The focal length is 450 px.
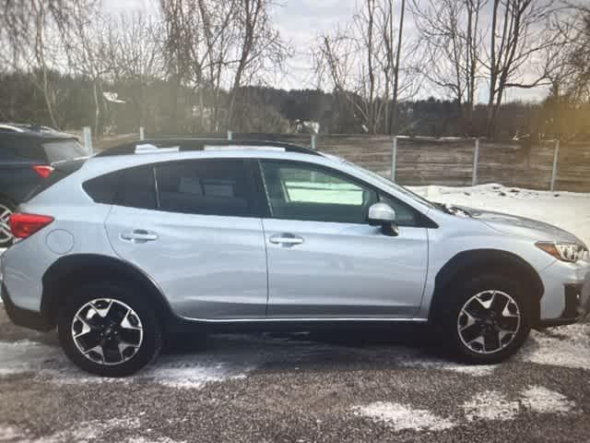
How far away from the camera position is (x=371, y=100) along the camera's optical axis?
17.9 metres

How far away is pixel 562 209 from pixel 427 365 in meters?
9.53

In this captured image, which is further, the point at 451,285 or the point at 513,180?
the point at 513,180

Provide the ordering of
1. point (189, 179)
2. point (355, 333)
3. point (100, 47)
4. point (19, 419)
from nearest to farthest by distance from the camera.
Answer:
point (19, 419) < point (189, 179) < point (355, 333) < point (100, 47)

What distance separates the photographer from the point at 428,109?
1852cm

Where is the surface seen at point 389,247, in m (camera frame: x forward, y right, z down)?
(3.10, 0.65, 0.18)

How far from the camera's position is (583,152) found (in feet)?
47.0

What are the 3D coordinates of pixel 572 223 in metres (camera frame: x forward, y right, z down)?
(8.91, 5.44, 0.05)

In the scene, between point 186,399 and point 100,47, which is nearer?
point 186,399

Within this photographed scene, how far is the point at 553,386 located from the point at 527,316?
0.48 m

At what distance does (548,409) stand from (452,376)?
0.61 m

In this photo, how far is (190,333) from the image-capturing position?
10.4ft

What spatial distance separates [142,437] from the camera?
2.47m

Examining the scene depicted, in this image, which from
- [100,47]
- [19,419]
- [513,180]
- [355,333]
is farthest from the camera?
[100,47]

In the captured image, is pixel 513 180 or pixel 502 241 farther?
pixel 513 180

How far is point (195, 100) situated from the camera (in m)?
16.1

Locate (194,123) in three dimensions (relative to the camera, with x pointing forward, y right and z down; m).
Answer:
(16.55, -3.65, -3.58)

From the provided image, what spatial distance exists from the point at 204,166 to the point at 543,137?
17003 millimetres

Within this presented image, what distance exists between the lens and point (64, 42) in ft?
54.8

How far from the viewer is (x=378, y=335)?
156 inches

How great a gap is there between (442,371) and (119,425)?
2.17 m

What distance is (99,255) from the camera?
118 inches

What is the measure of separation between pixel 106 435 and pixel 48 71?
740 inches
